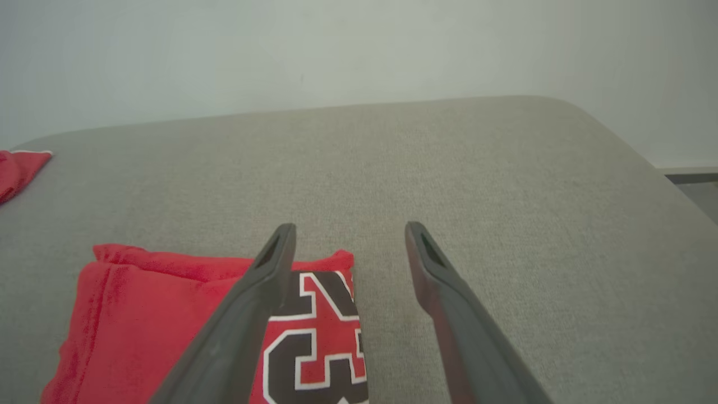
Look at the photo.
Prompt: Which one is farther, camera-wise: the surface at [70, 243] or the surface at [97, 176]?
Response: surface at [97, 176]

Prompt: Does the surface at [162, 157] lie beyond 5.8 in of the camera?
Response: yes

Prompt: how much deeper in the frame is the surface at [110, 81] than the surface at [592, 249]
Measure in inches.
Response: 13.6

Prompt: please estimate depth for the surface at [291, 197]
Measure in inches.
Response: 11.0

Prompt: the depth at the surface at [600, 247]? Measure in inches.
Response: 8.8

